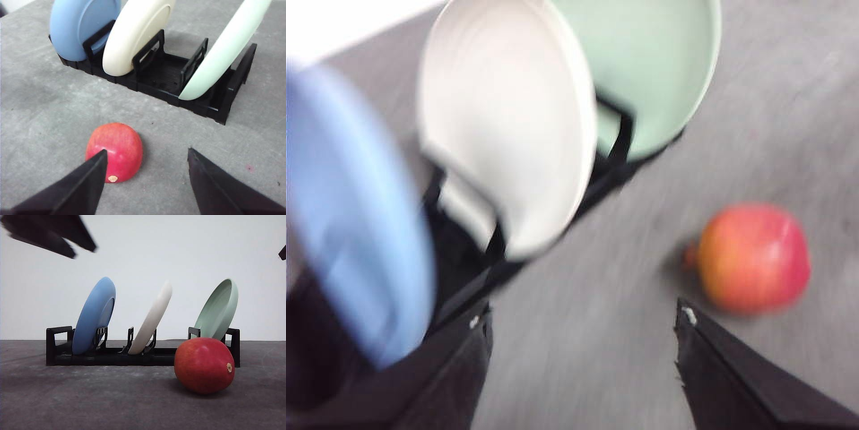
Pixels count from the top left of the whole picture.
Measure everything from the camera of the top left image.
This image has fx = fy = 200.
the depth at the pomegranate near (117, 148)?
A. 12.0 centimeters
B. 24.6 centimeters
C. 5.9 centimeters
B.
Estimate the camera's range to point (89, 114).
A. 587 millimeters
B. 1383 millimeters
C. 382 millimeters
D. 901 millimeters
C.
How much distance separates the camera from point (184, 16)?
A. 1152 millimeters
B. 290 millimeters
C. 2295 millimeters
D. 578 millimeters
D.
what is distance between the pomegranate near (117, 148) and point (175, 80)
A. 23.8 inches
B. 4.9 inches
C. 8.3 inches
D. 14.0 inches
C.
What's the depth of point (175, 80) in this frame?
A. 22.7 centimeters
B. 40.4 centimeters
B.
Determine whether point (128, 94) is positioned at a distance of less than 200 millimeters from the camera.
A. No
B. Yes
A.
